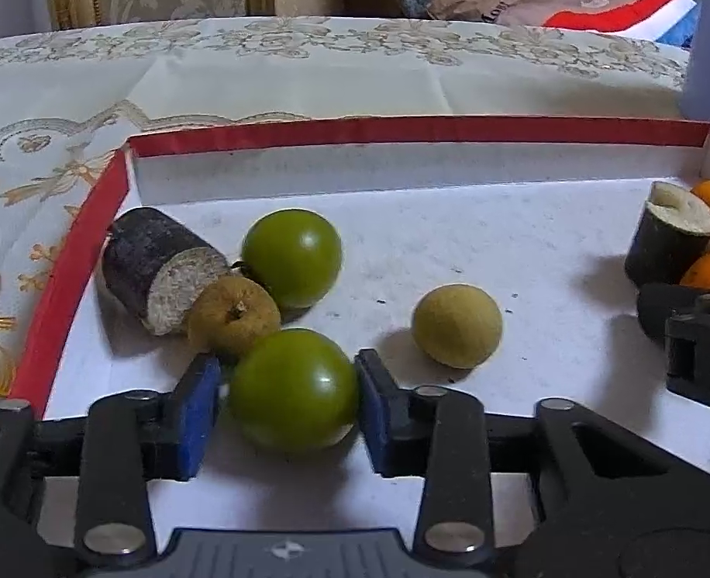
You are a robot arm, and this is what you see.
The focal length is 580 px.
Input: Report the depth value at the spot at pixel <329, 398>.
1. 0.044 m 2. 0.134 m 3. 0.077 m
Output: 2.
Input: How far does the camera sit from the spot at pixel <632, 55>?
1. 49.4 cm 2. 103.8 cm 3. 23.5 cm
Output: 1.
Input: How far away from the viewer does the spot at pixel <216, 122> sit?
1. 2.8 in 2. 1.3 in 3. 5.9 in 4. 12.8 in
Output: 4.
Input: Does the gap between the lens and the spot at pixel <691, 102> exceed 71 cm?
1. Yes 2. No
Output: 2.
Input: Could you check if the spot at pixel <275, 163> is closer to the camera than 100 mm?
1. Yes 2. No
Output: 2.
